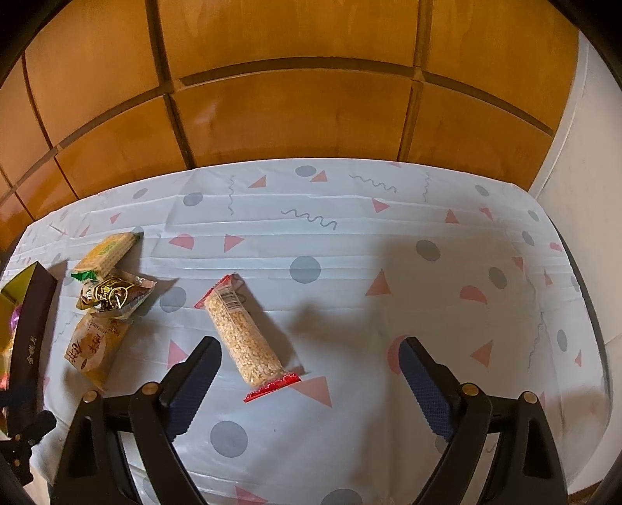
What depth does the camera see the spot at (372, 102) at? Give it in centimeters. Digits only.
28.9
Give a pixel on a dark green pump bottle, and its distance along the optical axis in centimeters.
Not found.
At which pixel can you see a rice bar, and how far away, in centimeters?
(245, 334), 17.3 cm
